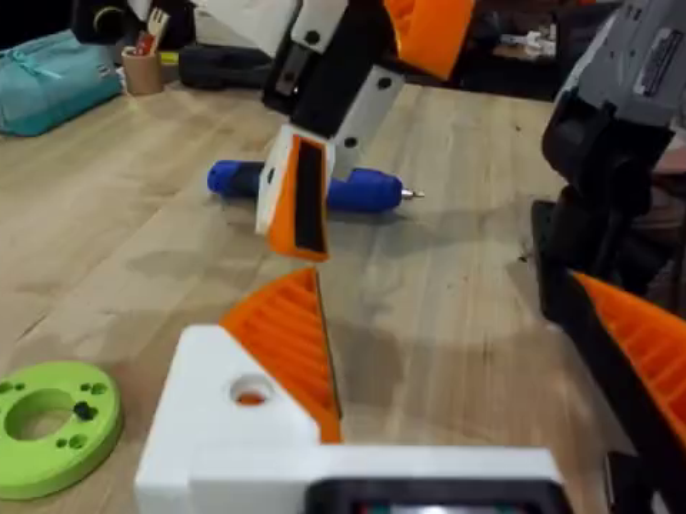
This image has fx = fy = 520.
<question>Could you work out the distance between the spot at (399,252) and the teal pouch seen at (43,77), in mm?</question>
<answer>around 525 millimetres</answer>
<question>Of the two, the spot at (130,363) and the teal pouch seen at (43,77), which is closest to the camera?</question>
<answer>the spot at (130,363)</answer>
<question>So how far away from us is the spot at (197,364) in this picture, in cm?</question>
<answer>around 11.1 centimetres</answer>
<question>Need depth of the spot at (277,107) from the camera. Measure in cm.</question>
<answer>around 29.8 centimetres</answer>
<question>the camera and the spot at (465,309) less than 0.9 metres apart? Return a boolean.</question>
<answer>true</answer>
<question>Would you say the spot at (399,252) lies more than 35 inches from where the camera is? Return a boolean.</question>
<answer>false</answer>
